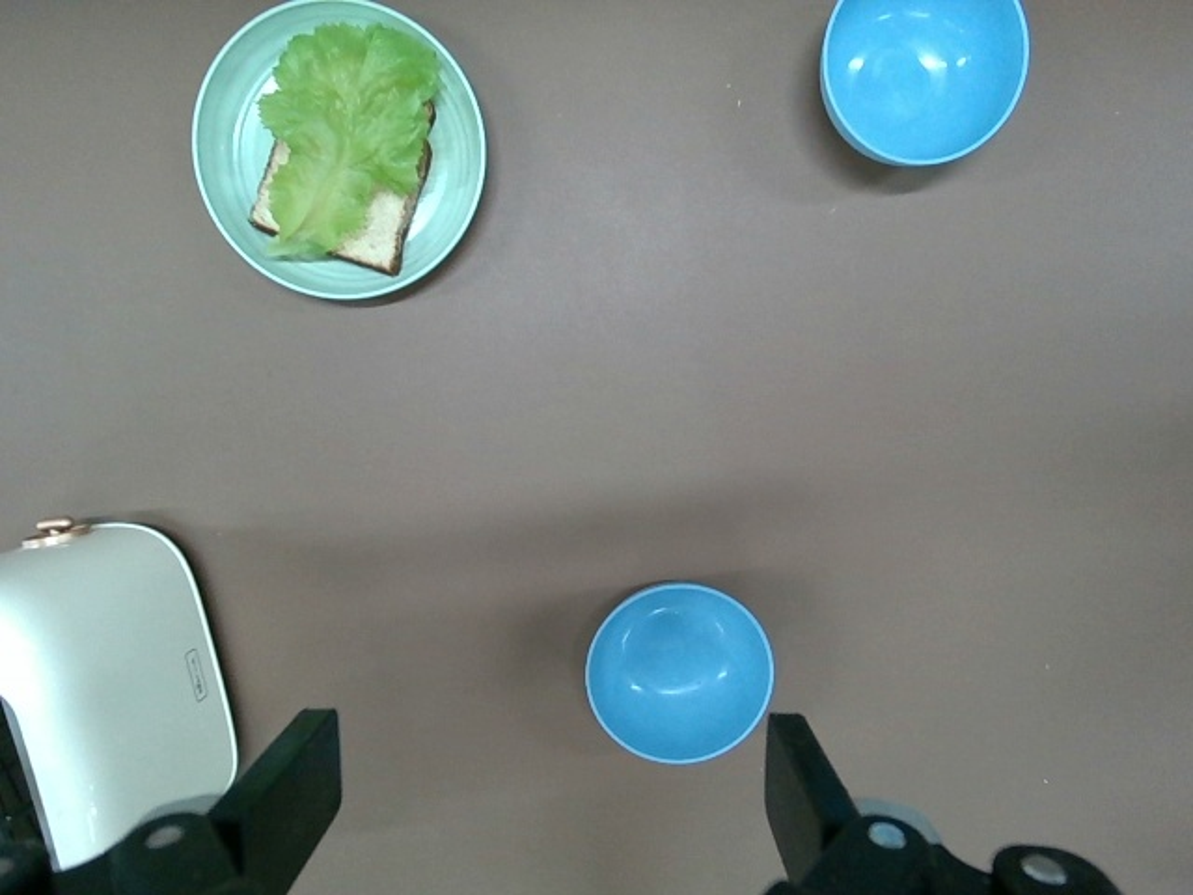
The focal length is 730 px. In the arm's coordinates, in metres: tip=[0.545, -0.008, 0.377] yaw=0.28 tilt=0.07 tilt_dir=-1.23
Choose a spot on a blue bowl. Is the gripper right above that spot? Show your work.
Blue bowl: at (681, 662)
Going straight down, the gripper lands at: (586, 459)
Offset right in the picture ≈ 0.071 m
Offset up in the picture ≈ -0.160 m
Picture right, in the arm's axes = (cos(yaw), sin(yaw)) = (cos(0.28), sin(0.28)) = (0.961, 0.276)
Picture up, in the arm's axes = (-sin(yaw), cos(yaw)) = (-0.276, 0.961)
Move = offset right × picture right + offset up × picture up = 0.071 × (0.961, 0.276) + (-0.160) × (-0.276, 0.961) = (0.112, -0.134) m
New position = tip + move = (0.545, -0.008) + (0.112, -0.134) = (0.657, -0.142) m
Length of the move = √(0.112² + (-0.134)²) = 0.175 m
Lined up (within 0.02 m)? 0.175 ≥ 0.02, so no
